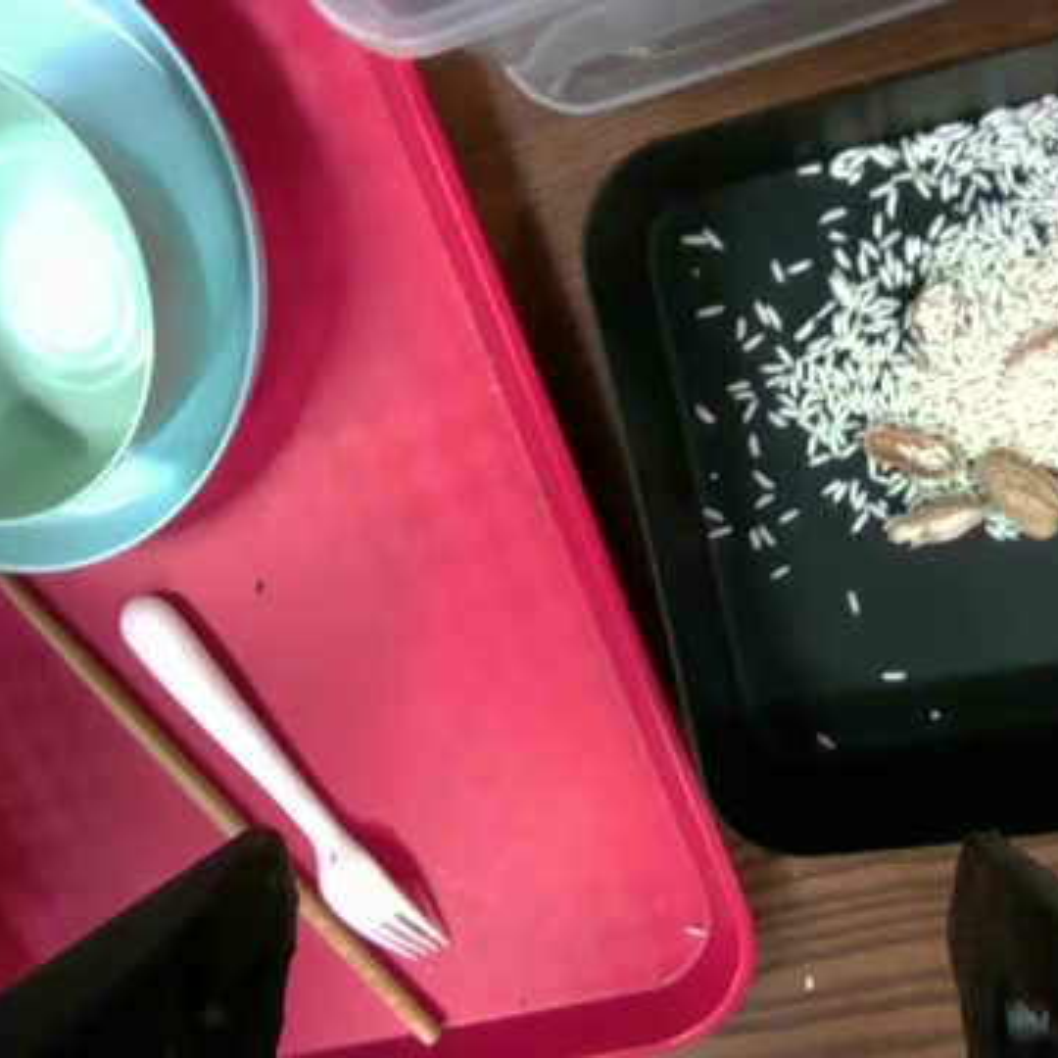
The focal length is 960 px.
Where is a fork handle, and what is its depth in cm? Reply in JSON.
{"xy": [174, 656], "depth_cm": 30.9}
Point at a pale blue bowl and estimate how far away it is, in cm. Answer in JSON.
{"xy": [83, 48], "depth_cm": 25.2}
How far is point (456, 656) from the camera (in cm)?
30.0
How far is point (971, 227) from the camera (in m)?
0.240
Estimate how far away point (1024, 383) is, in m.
0.244
